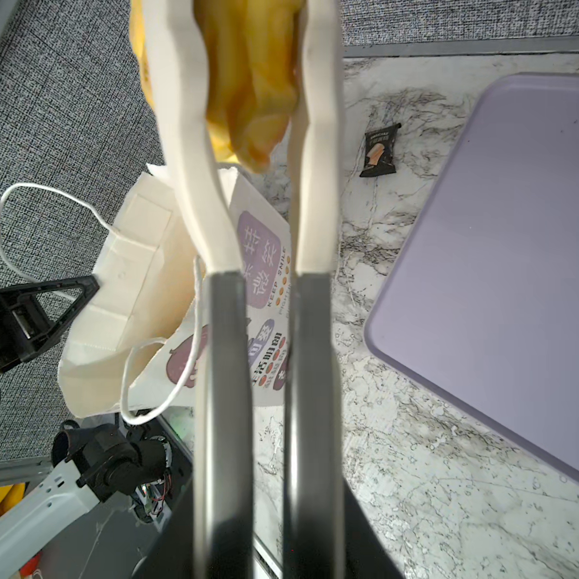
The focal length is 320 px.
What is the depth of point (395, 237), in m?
0.455
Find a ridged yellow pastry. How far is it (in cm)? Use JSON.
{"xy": [249, 29], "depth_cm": 7.9}
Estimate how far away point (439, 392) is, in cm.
37.5
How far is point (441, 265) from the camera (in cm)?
40.8
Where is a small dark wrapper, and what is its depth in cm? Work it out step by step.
Position in the image: (380, 139)
Endpoints: (377, 175), (382, 128)
Size in pixels = √((382 - 377)² + (175 - 128)²) = 47 px
Real size ≈ 7.1 cm
Distance = focal length × real size / size in pixels = 320 × 7.1 / 47 = 48.3 cm
